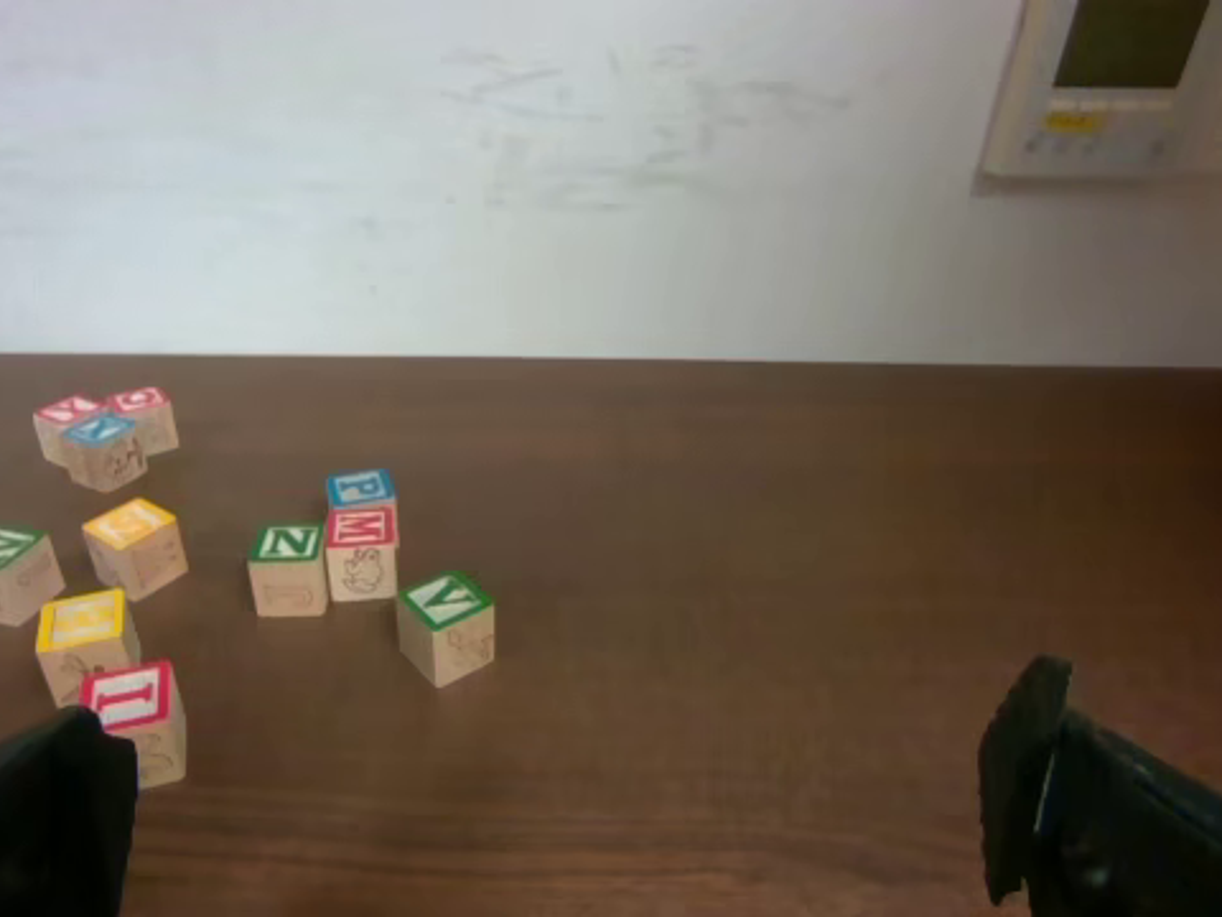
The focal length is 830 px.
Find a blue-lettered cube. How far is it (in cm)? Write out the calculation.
Pixel: (105, 462)
Edge pixels: (64, 464), (138, 443)
Apparent size = √((138 - 64)² + (464 - 443)²) = 77 px
Real size ≈ 4.2 cm
Depth = focal length × real size / apparent size = 830 × 4.2 / 77 = 45.3 cm
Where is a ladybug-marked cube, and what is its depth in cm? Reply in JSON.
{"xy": [3, 571], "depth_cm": 34.8}
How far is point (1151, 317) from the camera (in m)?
0.624
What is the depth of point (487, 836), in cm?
27.4
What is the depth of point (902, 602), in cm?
38.7
